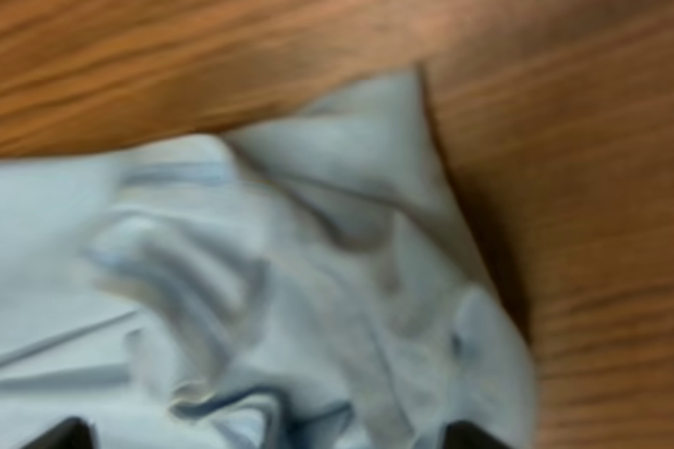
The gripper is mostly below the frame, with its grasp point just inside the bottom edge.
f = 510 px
### Give the along-axis distance from the fingertip plane to the cloth near (216, 293).
A) 57 millimeters B) 21 millimeters C) 96 millimeters D) 34 millimeters
C

### In this wrist-cam shot, is the cloth near (216, 293) right of the fingers?
A) Yes B) No
B

